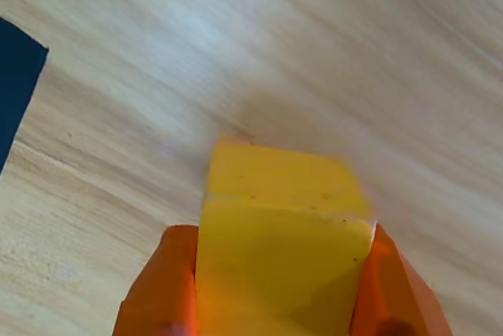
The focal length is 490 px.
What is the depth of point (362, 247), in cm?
12.2
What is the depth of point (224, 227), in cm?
12.0
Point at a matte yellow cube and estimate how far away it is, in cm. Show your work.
Position in the image: (288, 224)
Endpoints: (201, 235), (362, 262)
Apparent size = √((362 − 201)² + (262 − 235)²) = 163 px
Actual size ≈ 4.1 cm
Depth = focal length × actual size ÷ apparent size = 490 × 4.1 ÷ 163 = 12.3 cm
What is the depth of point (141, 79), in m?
0.16
